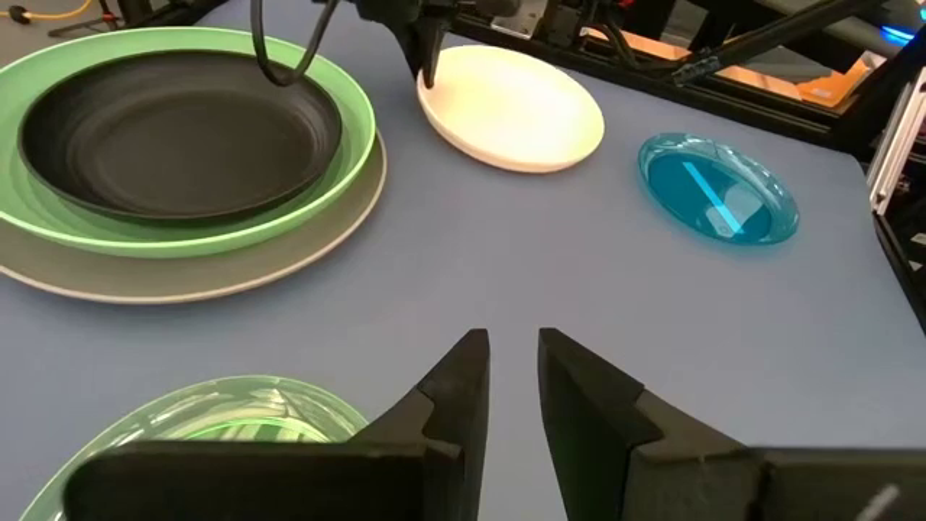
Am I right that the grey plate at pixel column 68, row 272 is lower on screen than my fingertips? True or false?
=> False.
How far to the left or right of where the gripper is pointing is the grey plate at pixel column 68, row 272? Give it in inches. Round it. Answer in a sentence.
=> In the left-right direction, the grey plate at pixel column 68, row 272 is displaced from the claw by 9 inches left.
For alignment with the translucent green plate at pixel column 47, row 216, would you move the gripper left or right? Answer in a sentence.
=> To center on the translucent green plate at pixel column 47, row 216, the arm must translate left.
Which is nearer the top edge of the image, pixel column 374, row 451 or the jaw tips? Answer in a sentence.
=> The jaw tips are closer to the top edge than pixel column 374, row 451.
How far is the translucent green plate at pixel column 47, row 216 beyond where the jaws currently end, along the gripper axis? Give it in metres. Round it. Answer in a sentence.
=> Looking down the gripper's axis, the fingertips are behind the translucent green plate at pixel column 47, row 216 by 0.16 metres.
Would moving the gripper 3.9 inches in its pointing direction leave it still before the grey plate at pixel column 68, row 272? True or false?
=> True
